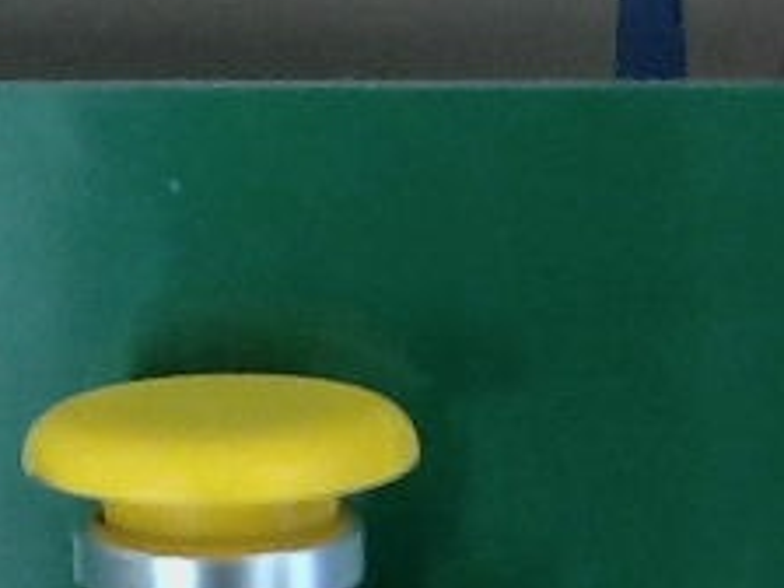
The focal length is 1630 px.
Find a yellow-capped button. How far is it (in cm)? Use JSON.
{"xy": [204, 467], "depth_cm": 16.1}
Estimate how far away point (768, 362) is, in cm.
17.8
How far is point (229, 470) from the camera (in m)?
0.161
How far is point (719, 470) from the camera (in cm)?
18.0
